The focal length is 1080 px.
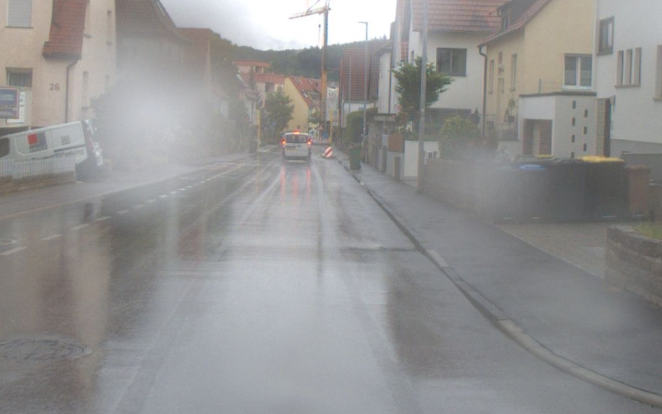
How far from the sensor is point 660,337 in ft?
26.6

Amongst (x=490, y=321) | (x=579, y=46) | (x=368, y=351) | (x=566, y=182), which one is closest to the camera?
(x=368, y=351)

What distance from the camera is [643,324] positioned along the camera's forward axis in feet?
28.4

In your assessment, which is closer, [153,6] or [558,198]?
[558,198]

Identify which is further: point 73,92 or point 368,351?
point 73,92

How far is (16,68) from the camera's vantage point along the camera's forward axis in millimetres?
41802

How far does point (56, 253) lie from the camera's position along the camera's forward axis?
138 ft

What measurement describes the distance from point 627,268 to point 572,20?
3133 centimetres

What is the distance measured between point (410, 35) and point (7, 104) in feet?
107

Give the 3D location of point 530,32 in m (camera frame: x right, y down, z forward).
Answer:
(7.54, -6.27, 40.74)

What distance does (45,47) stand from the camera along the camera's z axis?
41.5 metres

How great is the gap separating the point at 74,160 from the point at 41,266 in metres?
11.7

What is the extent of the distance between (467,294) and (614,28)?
21.7 m

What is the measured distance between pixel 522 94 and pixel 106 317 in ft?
104

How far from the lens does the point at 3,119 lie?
111 feet

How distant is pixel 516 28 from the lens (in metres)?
40.6

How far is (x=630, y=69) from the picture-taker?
29.7 m

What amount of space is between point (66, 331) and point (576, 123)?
88.4 ft

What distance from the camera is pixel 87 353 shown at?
24.0 ft

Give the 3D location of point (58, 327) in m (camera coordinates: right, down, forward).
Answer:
(-2.07, 0.87, 8.22)

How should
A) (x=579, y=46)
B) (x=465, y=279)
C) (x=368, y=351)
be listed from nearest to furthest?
(x=368, y=351) → (x=465, y=279) → (x=579, y=46)

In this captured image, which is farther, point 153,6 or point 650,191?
point 153,6

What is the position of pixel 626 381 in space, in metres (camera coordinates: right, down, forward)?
(1.87, 1.05, 7.03)
